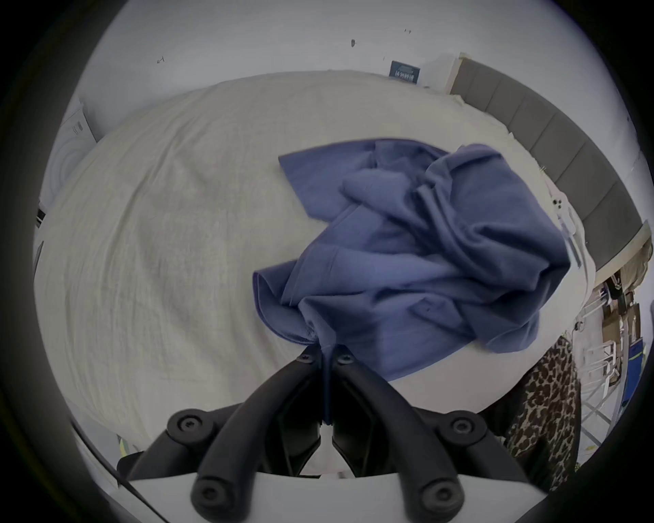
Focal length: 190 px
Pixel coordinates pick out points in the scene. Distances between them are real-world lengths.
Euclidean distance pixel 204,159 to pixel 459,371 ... 14.8 inches
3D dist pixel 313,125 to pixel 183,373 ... 13.3 inches
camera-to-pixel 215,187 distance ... 7.0 inches
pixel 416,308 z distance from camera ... 5.8 inches
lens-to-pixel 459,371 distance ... 5.2 inches
